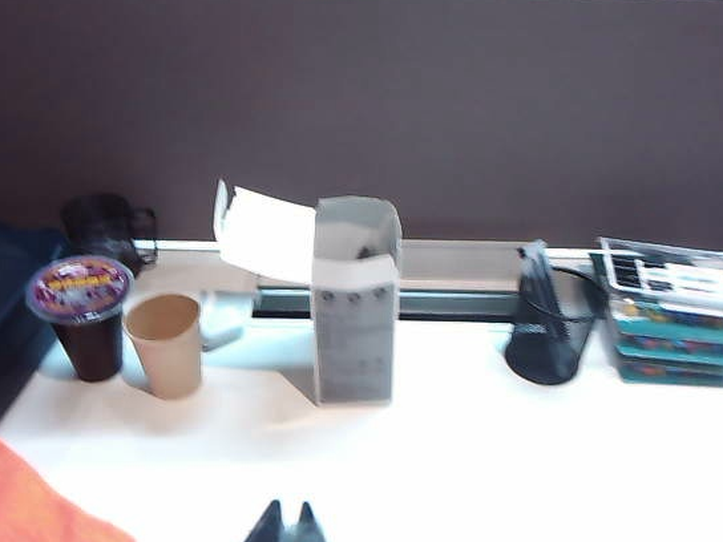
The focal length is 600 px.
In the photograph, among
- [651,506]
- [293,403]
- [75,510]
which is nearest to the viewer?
[75,510]

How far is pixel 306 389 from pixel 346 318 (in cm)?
13.9

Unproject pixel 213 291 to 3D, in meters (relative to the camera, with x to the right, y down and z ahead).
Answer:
(-0.192, 0.027, 0.776)

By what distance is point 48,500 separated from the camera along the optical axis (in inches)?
20.41

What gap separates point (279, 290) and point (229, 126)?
21.3cm

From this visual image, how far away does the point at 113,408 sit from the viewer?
0.614m

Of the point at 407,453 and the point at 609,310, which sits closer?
the point at 407,453

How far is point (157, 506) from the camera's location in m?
0.527

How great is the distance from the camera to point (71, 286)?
58.4 cm

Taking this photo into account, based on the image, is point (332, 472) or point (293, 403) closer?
point (332, 472)

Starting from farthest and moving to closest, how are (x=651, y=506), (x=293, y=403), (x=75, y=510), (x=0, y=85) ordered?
(x=0, y=85)
(x=293, y=403)
(x=651, y=506)
(x=75, y=510)

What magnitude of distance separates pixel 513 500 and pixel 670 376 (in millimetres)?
260

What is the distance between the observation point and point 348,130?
720 millimetres

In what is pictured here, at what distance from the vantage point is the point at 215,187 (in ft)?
2.512

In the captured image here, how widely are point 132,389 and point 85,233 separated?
231 millimetres

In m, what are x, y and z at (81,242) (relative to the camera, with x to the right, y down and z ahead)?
(-0.349, -0.036, 0.748)

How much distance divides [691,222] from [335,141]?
1.599 feet

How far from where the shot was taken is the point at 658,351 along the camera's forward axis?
67.2cm

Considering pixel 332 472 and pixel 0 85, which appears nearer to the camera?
pixel 332 472

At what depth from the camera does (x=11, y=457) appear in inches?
21.62

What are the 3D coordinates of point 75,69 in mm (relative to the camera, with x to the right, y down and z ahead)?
(-316, -222, 667)

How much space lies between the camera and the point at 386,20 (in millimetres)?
645

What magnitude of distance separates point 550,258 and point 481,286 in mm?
111
